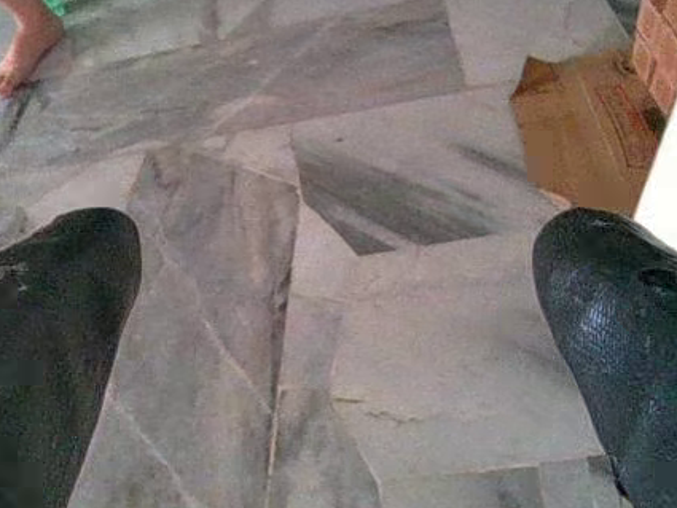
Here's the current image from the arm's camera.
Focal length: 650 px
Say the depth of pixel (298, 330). 0.885 m
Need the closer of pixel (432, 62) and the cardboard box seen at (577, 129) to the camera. the cardboard box seen at (577, 129)
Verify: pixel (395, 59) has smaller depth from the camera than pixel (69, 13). yes
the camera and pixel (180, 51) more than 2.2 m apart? no
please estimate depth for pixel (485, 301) 0.861 m
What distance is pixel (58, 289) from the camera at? 0.073 m
